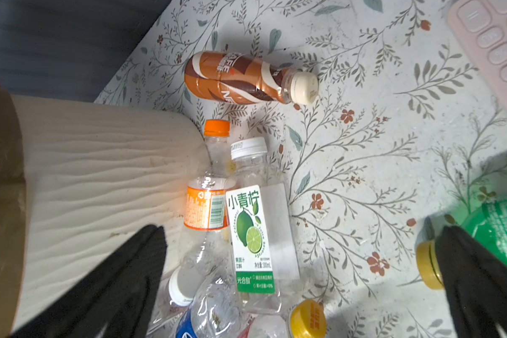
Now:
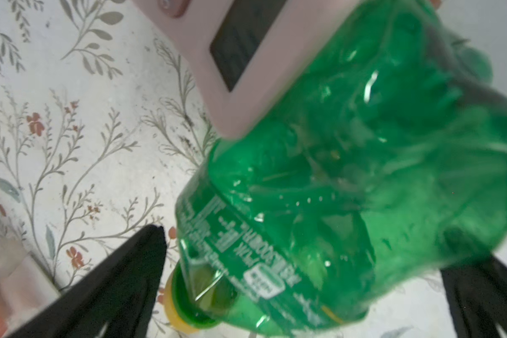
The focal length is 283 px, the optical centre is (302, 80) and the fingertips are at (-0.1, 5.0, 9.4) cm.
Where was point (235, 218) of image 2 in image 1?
out of view
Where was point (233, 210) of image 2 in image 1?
out of view
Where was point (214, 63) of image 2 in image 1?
out of view
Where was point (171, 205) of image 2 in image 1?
[424, 205]
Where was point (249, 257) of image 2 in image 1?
out of view
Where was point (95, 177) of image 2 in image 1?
[371, 162]
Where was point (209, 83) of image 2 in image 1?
out of view
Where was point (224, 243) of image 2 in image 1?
out of view
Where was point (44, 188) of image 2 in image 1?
[325, 151]
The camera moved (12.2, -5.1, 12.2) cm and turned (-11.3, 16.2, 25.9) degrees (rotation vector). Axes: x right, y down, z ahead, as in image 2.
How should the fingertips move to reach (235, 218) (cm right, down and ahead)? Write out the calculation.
Same point in image 1: out of view, so can't triangulate
Estimated depth ≈ 8.4 cm
Right of the camera ≈ -2.0 cm
Down from the camera ≈ 3.8 cm
Offset = (right, down, depth) − fingertips = (-2.0, 3.8, 8.4) − (-0.1, 5.0, 9.4) = (-1.9, -1.2, -1.0) cm
Between the fingers? maybe
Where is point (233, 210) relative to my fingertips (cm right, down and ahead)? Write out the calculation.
Same point in image 1: out of view, so can't triangulate
Estimated depth ≈ 8.4 cm
Right of the camera ≈ -2.0 cm
Down from the camera ≈ 3.6 cm
Offset = (right, down, depth) − fingertips = (-2.0, 3.6, 8.4) − (-0.1, 5.0, 9.4) = (-1.9, -1.4, -1.0) cm
Between the fingers? maybe
